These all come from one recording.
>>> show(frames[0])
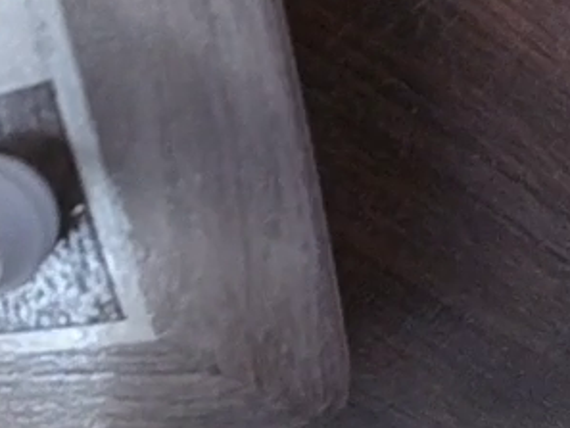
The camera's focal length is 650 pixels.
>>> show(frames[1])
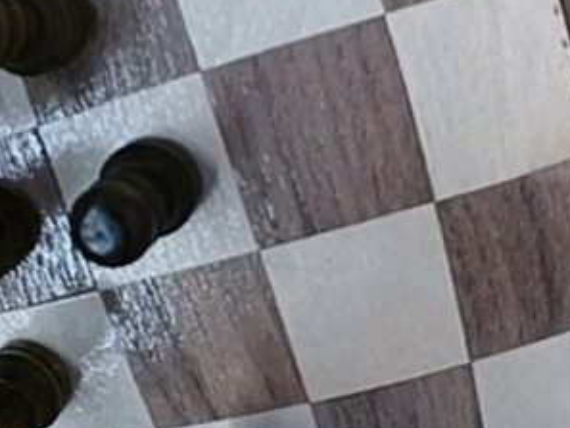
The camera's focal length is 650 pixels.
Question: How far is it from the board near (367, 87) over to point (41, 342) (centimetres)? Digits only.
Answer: 7.4

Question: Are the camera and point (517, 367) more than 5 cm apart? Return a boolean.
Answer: true

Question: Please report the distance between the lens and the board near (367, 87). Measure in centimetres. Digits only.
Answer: 9.8

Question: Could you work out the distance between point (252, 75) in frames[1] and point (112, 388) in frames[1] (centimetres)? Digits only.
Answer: 6.3

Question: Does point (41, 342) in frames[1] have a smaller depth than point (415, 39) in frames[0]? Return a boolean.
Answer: false

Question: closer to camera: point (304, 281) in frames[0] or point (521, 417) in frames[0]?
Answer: point (304, 281) in frames[0]

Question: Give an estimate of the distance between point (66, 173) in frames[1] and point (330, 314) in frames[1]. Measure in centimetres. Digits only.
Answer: 5.0

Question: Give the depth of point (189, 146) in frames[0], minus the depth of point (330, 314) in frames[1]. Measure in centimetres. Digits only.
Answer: -4.0

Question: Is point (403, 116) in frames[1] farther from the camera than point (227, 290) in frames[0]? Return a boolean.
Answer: true

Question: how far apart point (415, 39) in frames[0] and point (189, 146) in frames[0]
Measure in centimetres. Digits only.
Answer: 3.9

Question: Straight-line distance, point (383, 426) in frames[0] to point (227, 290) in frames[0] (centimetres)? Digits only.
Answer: 5.6

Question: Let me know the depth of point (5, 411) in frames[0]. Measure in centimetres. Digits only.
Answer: 8.5

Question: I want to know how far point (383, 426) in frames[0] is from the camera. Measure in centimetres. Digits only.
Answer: 11.6

